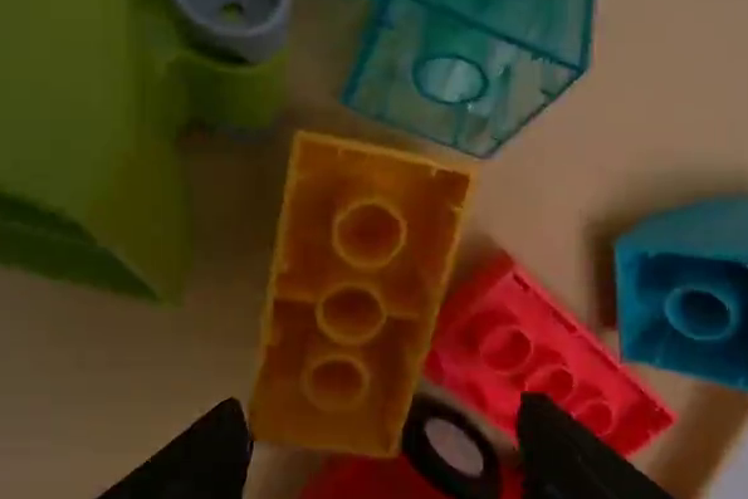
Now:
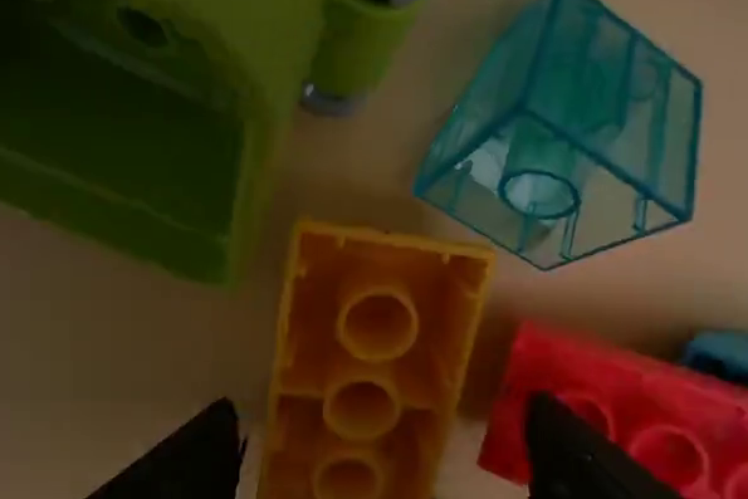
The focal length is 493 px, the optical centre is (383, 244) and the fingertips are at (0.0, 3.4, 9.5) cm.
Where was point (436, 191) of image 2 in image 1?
[360, 97]
